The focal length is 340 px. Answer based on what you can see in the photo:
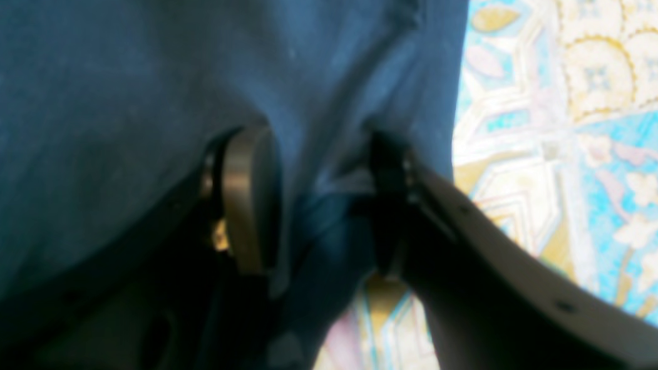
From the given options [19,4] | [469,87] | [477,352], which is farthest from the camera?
[469,87]

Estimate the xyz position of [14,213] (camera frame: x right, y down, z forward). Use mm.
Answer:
(-91, 8, 95)

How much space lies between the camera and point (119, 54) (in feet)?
0.327

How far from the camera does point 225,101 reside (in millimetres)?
103

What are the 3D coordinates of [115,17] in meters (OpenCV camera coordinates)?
(-0.064, -0.050, 0.099)

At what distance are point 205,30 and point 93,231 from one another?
2.72 inches

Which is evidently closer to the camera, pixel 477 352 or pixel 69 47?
pixel 477 352

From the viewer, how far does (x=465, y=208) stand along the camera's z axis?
0.079 m

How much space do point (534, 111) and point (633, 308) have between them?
0.087 meters

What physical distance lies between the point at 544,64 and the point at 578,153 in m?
0.036

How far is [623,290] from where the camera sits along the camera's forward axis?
5.42 inches

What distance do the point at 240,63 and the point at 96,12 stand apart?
0.148 ft

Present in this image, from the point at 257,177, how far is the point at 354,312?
0.061 meters

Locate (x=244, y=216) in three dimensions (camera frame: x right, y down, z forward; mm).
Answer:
(-21, 8, 84)

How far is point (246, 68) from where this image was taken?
10.4cm

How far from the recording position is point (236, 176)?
82 millimetres

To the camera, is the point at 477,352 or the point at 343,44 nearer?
the point at 477,352

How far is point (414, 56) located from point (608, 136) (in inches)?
3.44

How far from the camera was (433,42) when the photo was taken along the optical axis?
111mm

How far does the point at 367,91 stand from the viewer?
107mm

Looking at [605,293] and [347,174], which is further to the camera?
[605,293]

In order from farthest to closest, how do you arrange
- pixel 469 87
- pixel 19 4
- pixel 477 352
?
1. pixel 469 87
2. pixel 19 4
3. pixel 477 352

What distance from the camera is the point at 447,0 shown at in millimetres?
116
